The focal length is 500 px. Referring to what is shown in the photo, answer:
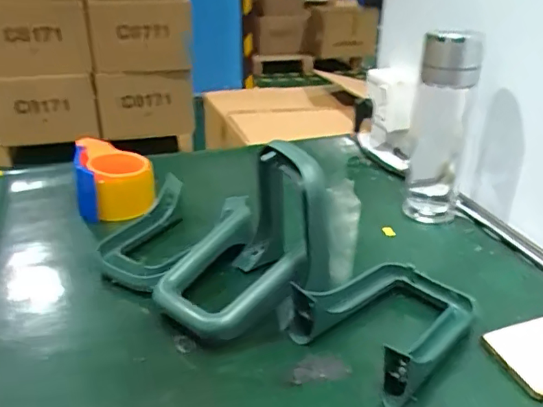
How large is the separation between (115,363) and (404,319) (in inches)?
10.87

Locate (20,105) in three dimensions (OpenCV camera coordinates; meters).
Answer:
(-1.134, -0.441, 2.281)

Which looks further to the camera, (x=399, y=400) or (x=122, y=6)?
(x=122, y=6)

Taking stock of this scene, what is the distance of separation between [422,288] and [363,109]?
1.385 ft

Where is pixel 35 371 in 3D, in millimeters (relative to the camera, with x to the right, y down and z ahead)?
(-216, 153, 462)

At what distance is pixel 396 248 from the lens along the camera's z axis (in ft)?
2.028

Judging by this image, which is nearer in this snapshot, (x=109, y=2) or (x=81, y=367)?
(x=81, y=367)

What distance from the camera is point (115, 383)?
1.470 feet

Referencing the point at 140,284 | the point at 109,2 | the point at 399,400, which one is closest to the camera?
the point at 399,400

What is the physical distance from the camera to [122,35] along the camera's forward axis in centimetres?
238.7

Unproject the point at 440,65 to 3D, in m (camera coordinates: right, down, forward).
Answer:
(0.198, -0.162, 0.591)

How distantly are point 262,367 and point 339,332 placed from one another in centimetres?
8.3

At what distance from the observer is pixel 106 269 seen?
56.0 centimetres

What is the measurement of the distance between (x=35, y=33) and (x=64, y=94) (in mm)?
320

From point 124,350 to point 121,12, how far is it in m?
1.968

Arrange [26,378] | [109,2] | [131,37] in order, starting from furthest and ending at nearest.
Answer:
[131,37], [109,2], [26,378]

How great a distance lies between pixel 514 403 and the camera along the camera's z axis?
406 millimetres

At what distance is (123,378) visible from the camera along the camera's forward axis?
45.2 centimetres

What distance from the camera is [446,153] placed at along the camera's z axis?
0.664 metres

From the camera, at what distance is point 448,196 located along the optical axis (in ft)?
2.203

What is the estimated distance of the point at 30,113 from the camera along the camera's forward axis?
2.298 m

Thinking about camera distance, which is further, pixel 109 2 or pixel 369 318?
pixel 109 2
